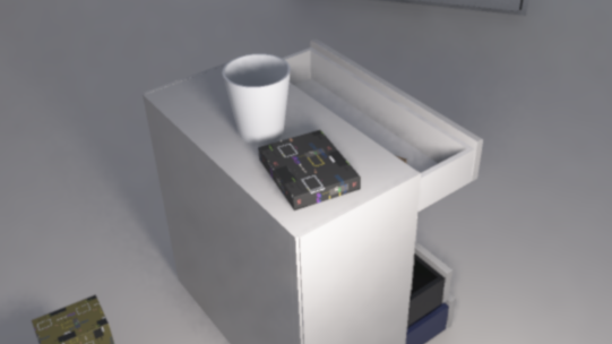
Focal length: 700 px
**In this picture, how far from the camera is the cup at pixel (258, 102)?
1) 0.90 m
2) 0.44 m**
1)

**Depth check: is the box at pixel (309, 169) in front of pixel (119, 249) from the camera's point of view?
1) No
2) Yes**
2)

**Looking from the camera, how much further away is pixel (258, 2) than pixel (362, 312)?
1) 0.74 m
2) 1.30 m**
2)

